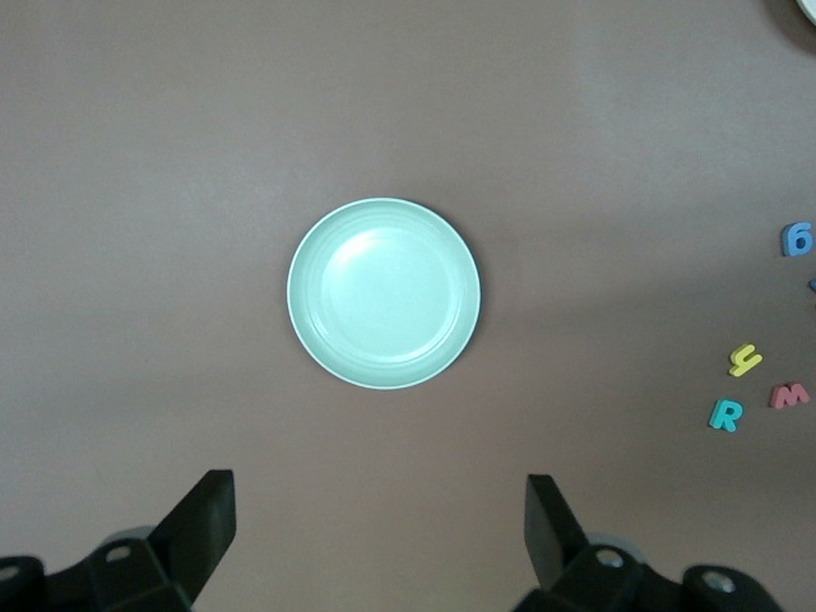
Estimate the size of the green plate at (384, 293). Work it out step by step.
Real span ≈ 20.0 cm
Edge pixels: (315, 225), (452, 362)
Span in pixels = √((452 - 315)² + (362 - 225)²) = 194 px
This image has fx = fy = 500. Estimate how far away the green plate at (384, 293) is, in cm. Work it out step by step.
Distance from the camera = focal length × real span / span in pixels = 500 × 20.0 / 194 = 51.5 cm
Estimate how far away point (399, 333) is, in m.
0.538
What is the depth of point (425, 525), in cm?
58.9
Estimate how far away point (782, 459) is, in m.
0.557
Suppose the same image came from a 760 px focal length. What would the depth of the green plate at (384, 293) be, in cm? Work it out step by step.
Distance from the camera = focal length × real span / span in pixels = 760 × 20.0 / 194 = 78.4 cm
